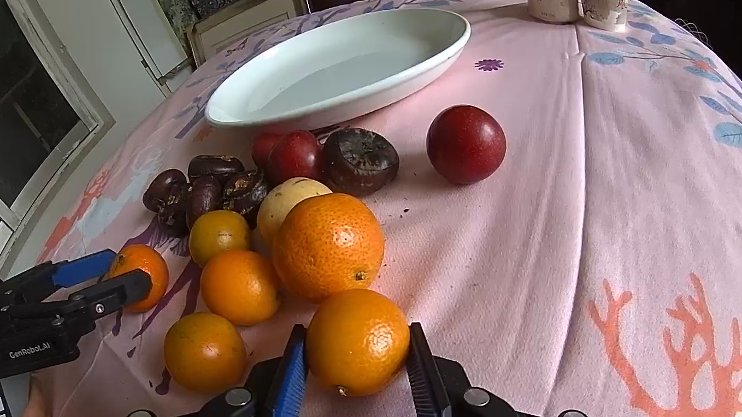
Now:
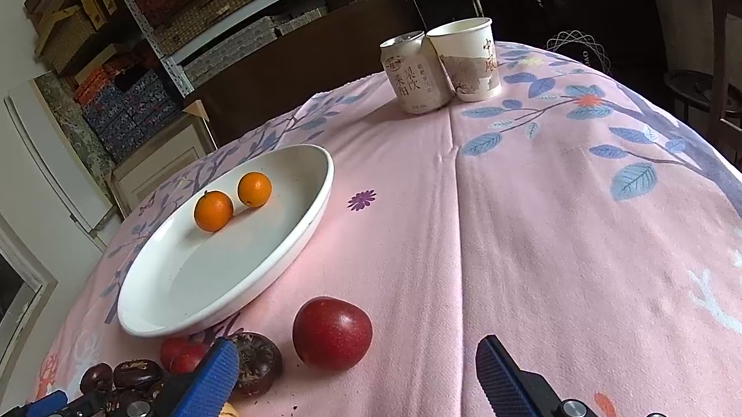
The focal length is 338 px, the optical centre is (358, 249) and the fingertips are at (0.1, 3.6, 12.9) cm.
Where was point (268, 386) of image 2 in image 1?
[382, 184]
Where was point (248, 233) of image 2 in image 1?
[369, 60]
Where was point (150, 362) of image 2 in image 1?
[234, 158]
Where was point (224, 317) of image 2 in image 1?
[332, 122]
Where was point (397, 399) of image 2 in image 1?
[521, 220]
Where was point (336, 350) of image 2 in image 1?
[473, 156]
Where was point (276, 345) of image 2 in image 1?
[396, 150]
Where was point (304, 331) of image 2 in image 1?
[442, 131]
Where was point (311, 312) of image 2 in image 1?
[453, 116]
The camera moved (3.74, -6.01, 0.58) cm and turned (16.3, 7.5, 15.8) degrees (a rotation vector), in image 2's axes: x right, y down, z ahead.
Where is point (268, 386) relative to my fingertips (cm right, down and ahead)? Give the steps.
Match in image 1: (382, 184)
Lens distortion: too large to triangulate
Depth ≈ 17.5 cm
Right of the camera ≈ -5.1 cm
Down from the camera ≈ 7.7 cm
Offset = (right, down, depth) − fingertips = (-5.1, 7.7, 17.5) − (0.1, 3.6, 12.9) = (-5.2, 4.1, 4.6) cm
If I closed now, would that point be between the fingertips? no
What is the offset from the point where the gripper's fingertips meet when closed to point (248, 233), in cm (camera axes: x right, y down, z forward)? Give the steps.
Match in image 1: (369, 60)
Lens distortion: too large to triangulate
Depth ≈ 31.5 cm
Right of the camera ≈ -10.7 cm
Down from the camera ≈ -1.6 cm
Offset = (right, down, depth) − fingertips = (-10.7, -1.6, 31.5) − (0.1, 3.6, 12.9) = (-10.8, -5.2, 18.6) cm
If I closed now, would that point be between the fingertips? no
